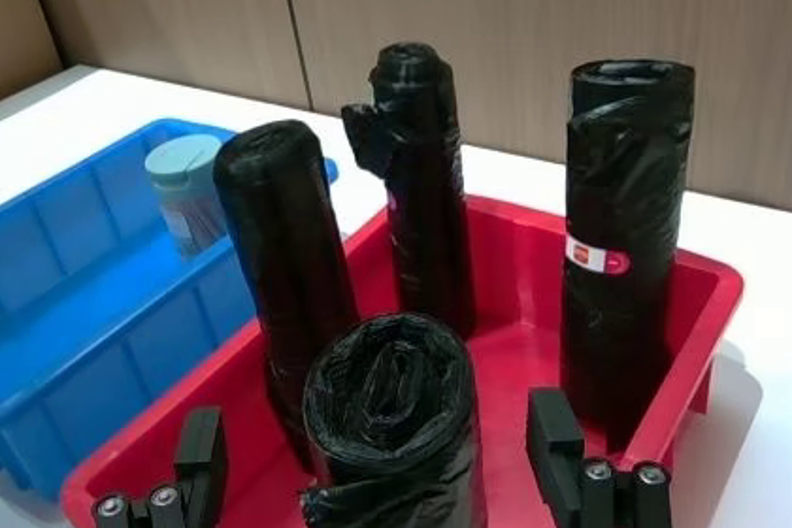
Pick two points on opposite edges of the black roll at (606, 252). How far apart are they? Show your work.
Real size ≈ 4.1 cm
Endpoints: (566, 249), (672, 257)
Size in pixels = √((672 − 566)² + (257 − 249)²) = 106 px
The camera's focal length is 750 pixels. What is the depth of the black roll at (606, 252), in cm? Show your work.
Distance = focal length × real size ÷ size in pixels = 750 × 4.1 ÷ 106 = 29.0 cm
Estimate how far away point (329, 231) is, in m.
0.288
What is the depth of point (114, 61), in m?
0.856
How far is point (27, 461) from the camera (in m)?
0.333
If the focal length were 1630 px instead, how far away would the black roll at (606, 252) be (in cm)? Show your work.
Distance = focal length × real size ÷ size in pixels = 1630 × 4.1 ÷ 106 = 63.0 cm
